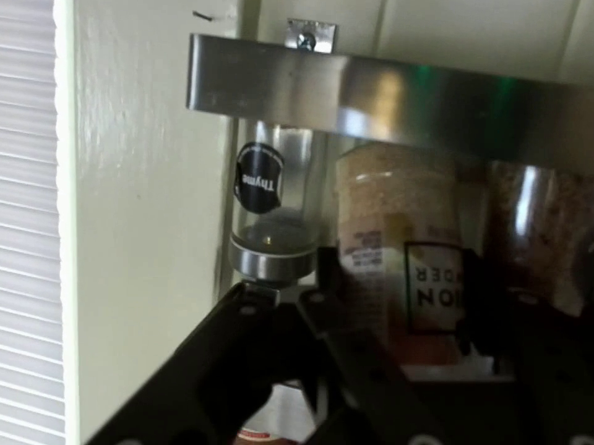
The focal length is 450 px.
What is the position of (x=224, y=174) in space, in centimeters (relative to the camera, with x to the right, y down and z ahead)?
(-3.7, -2.4, 23.2)

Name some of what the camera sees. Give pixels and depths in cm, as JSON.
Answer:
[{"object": "container", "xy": [369, 204], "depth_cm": 14.7}, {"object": "reddish-brown jar", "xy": [548, 229], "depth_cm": 14.5}, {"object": "thyme jar", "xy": [294, 167], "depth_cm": 19.3}]

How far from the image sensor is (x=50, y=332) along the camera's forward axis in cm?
42.6

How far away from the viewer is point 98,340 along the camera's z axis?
283 mm

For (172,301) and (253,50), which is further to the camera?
(172,301)

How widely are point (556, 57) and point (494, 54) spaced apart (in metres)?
0.027

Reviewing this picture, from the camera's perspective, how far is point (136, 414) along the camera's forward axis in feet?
0.275

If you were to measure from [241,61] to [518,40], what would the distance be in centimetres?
13.5

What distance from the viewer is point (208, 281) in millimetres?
253

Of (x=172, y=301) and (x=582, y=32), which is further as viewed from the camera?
(x=172, y=301)

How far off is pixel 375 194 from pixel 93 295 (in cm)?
20.0

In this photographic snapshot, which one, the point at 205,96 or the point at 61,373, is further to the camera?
the point at 61,373

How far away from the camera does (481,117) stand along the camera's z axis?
0.442 ft

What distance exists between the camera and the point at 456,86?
5.27 inches

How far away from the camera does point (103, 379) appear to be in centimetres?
29.2

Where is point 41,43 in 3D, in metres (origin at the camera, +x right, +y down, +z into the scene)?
(-0.193, -0.136, 0.350)

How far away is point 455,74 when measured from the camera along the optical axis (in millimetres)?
133
